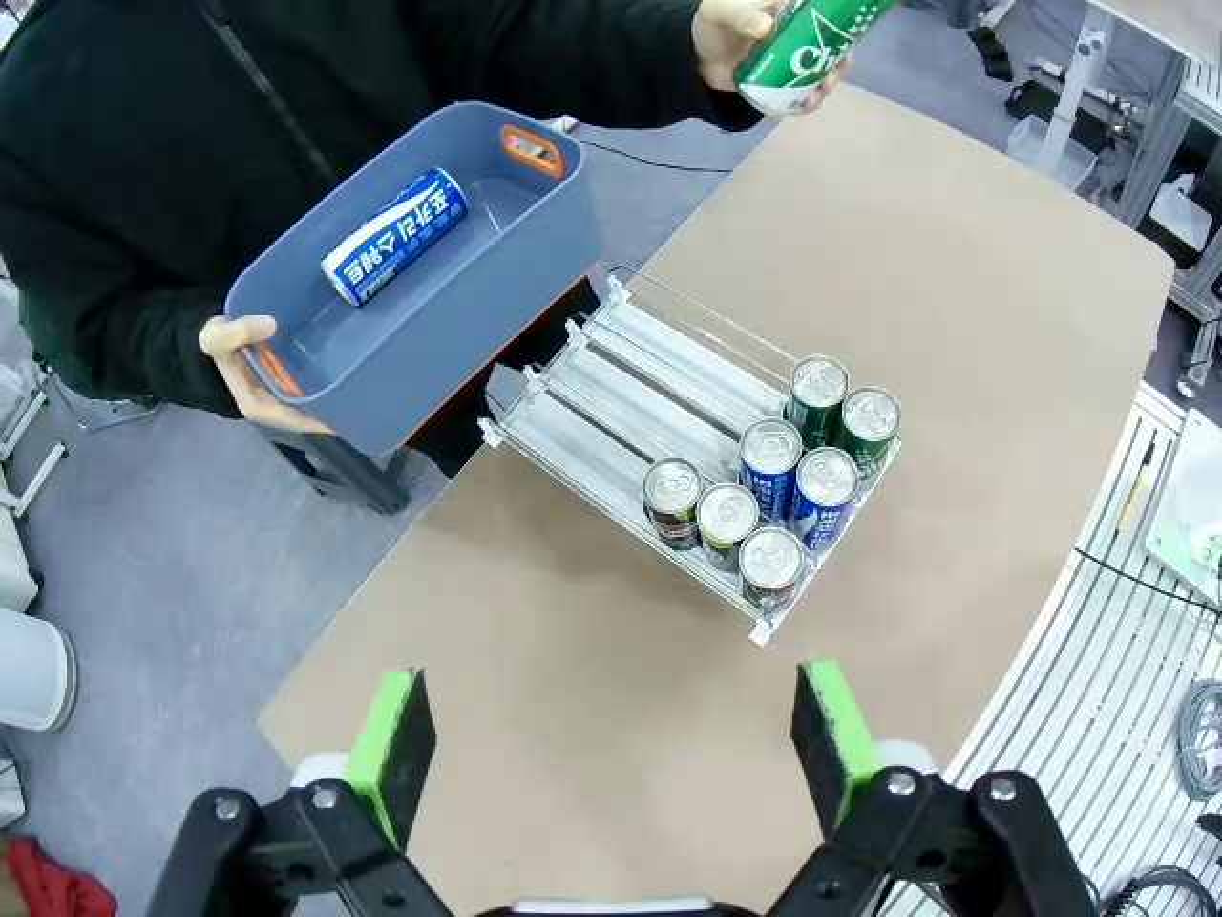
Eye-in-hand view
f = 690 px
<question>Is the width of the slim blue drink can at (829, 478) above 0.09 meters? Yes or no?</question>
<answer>No</answer>
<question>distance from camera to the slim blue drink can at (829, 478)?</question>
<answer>0.534 meters</answer>
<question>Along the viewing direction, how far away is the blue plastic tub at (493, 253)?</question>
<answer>0.495 meters</answer>
